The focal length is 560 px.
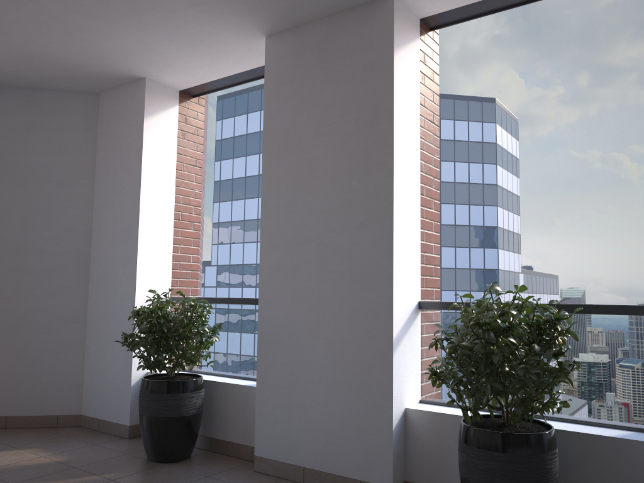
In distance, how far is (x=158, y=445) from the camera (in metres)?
3.69

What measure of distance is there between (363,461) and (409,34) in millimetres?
2551

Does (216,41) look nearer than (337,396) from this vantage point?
No

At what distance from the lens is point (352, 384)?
3.21m

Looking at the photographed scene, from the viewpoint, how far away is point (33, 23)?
12.2 ft

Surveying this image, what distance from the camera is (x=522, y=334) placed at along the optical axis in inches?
97.0

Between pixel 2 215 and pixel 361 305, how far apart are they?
337 centimetres

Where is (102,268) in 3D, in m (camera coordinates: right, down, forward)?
(-1.85, 0.23, 4.72)

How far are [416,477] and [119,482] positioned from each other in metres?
1.76

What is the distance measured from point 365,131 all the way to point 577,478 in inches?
83.8

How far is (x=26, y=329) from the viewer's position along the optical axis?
15.4ft

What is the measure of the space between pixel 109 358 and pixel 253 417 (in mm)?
1490

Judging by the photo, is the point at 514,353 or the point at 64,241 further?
the point at 64,241

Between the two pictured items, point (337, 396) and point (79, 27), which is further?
point (79, 27)

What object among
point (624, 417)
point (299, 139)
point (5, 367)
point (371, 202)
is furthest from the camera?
point (5, 367)

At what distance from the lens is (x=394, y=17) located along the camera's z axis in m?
3.27

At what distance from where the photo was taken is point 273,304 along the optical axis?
11.8ft

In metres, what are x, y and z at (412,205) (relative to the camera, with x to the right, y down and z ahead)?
(0.55, -0.22, 3.37)

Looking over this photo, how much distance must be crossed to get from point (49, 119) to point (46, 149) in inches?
10.9

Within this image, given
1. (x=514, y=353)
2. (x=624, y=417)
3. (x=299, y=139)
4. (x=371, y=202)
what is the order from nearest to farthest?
(x=514, y=353), (x=624, y=417), (x=371, y=202), (x=299, y=139)

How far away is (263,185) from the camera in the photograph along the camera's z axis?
375 cm

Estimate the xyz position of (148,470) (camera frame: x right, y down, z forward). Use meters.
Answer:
(-1.11, 1.46, 3.57)

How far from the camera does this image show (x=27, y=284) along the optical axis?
15.5ft
